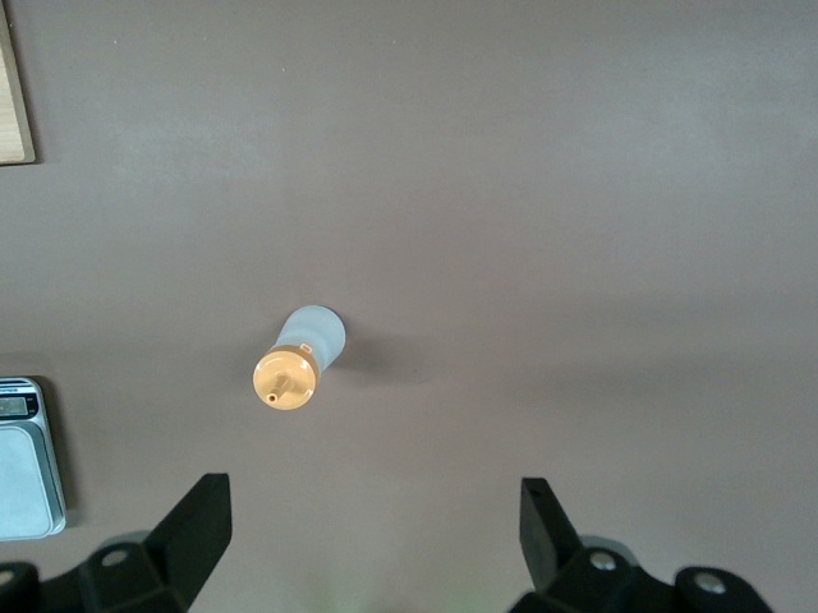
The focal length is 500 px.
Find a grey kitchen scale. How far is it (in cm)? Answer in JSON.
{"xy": [32, 505], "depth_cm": 58.2}
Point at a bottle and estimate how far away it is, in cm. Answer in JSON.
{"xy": [311, 341], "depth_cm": 45.9}
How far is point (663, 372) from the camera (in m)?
0.58
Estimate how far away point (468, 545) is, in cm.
62.9
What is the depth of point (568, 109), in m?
0.52
